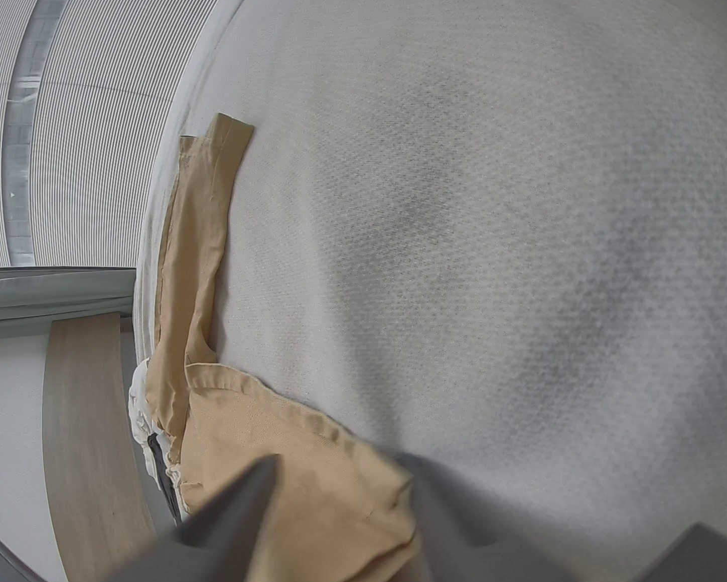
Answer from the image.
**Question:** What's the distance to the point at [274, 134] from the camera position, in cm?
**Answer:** 12.9

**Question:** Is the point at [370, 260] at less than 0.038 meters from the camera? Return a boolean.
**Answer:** False

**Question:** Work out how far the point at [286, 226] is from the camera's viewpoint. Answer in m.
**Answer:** 0.116

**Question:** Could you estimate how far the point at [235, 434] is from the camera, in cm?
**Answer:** 14.9

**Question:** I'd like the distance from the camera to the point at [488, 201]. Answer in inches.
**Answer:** 2.3

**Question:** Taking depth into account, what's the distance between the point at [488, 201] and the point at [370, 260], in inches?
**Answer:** 1.5

